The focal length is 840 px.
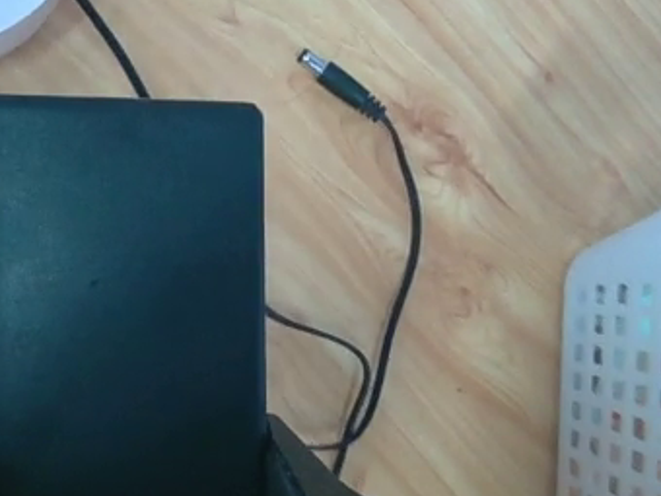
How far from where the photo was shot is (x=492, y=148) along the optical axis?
336mm

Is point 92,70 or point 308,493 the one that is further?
point 92,70

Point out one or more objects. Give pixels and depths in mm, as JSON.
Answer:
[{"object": "adapter", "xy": [117, 327], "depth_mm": 118}]

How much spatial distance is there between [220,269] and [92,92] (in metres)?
0.169

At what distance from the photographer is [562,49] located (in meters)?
0.351

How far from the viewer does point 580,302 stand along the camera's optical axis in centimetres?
32.7

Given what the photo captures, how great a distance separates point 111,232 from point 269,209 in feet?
0.580

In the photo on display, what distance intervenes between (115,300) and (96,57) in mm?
175

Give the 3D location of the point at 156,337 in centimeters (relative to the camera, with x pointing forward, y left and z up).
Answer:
(12.0, 2.5, -1.3)

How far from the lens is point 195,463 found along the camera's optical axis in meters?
0.120

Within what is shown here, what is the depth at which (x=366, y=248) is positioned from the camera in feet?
1.023

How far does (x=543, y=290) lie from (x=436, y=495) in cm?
8.9

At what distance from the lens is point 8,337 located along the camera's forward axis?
0.373 feet

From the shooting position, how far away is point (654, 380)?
0.901 feet

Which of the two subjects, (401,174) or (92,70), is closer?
(92,70)

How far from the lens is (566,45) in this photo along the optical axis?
13.86 inches

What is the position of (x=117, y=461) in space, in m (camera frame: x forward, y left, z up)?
(0.117, 0.031, -0.031)

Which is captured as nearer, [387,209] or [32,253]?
[32,253]
